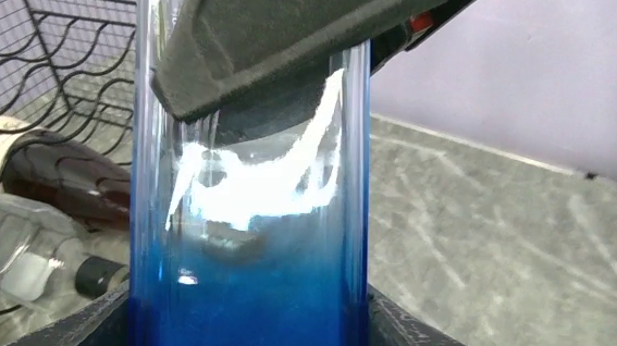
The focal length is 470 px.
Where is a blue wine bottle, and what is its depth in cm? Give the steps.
Pixel: (251, 175)
Edge pixels: (132, 229), (366, 231)
Apparent span = √((366 - 132)² + (231 - 229)²) = 234 px
Real span ≈ 5.9 cm
Distance = focal length · real span / apparent span = 470 · 5.9 / 234 = 11.9 cm
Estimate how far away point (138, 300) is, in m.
0.12
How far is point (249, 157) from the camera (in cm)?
11.6
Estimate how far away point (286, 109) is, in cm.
11.7
